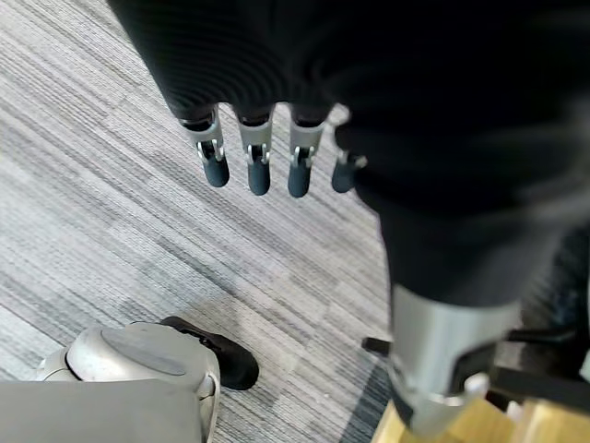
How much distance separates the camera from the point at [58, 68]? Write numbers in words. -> Four hundred ninety-one millimetres
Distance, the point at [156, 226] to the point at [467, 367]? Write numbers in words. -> Five hundred nine millimetres
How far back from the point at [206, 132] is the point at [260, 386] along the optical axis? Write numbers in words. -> Three hundred fifty-four millimetres
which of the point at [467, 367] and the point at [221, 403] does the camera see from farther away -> The point at [221, 403]
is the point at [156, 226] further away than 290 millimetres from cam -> Yes
